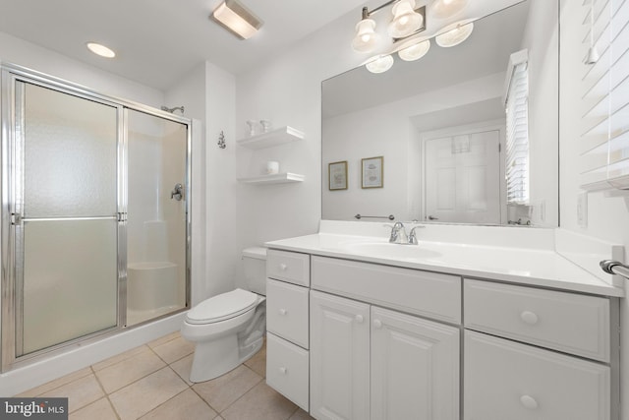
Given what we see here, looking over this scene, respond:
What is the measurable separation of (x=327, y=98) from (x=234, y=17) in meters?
0.87

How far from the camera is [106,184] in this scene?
1.77 meters

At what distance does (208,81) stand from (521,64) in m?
2.29

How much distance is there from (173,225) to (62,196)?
2.43 ft

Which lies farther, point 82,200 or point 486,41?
point 82,200

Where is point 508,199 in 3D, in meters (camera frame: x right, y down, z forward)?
(0.94, -0.05, 1.14)

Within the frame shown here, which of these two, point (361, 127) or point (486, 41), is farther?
point (361, 127)

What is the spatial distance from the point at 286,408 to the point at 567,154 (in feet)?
5.62

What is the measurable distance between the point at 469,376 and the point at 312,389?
27.0 inches

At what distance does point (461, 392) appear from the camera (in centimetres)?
76

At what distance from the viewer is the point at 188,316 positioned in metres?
1.47

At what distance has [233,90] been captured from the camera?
239cm

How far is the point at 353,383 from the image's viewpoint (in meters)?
0.98

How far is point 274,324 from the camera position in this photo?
49.0 inches

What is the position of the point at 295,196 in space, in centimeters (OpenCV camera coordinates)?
(-16, -11, 194)

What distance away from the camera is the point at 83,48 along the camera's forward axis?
2037 millimetres

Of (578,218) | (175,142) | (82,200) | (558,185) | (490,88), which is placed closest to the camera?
(578,218)

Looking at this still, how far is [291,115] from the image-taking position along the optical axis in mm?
1960

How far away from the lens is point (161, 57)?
2145mm

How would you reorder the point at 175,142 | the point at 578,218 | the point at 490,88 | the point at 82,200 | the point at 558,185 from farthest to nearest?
the point at 175,142 > the point at 82,200 > the point at 490,88 > the point at 558,185 > the point at 578,218

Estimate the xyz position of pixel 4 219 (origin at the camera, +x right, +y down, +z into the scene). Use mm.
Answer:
(-1799, 57, 1359)

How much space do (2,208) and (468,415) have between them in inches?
96.7

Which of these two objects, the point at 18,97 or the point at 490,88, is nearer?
the point at 490,88
